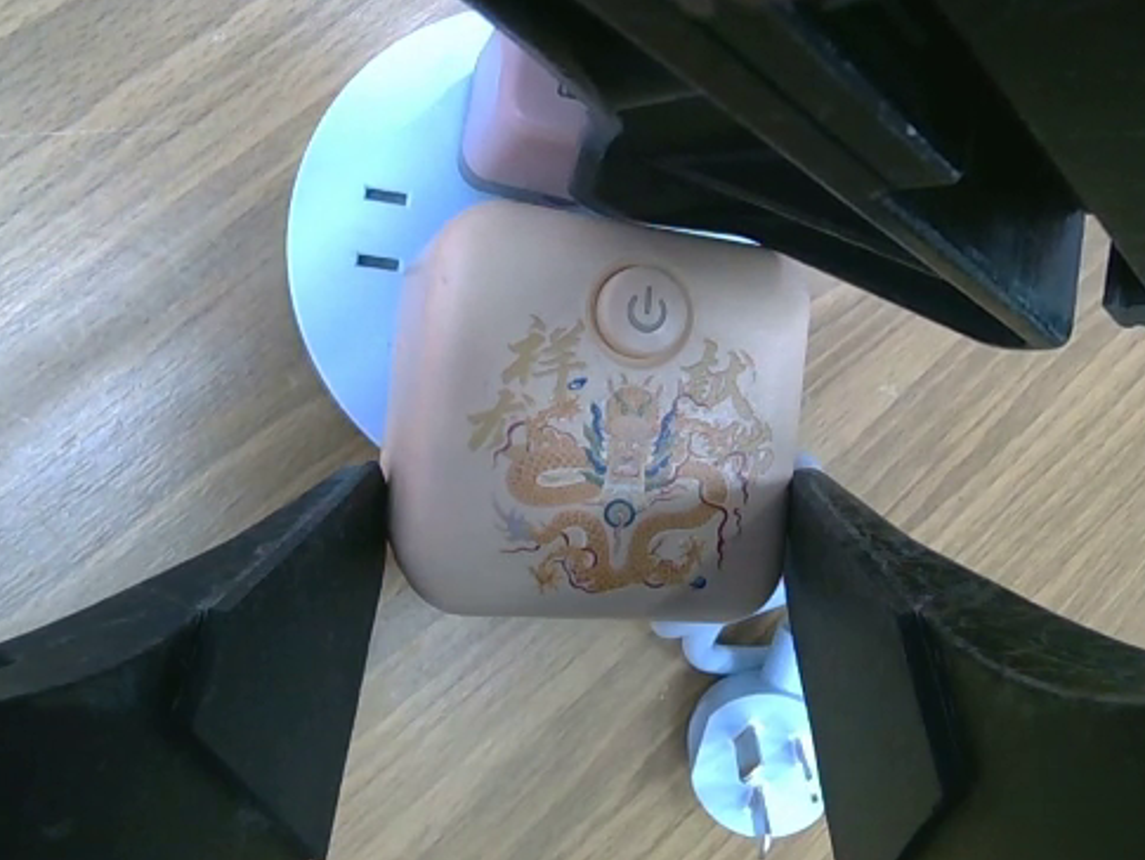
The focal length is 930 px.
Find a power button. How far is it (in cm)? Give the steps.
Position in the image: (643, 313)
Opposite edges: (596, 313), (688, 313)
Size in pixels = 688 - 596 = 92 px
Actual size: about 1.3 cm
Distance = focal length * actual size / size in pixels = 930 * 1.3 / 92 = 13.1 cm
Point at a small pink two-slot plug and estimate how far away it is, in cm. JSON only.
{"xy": [522, 135], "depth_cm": 14.2}
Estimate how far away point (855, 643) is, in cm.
10.4
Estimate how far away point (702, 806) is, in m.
0.24
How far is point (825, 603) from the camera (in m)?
0.12
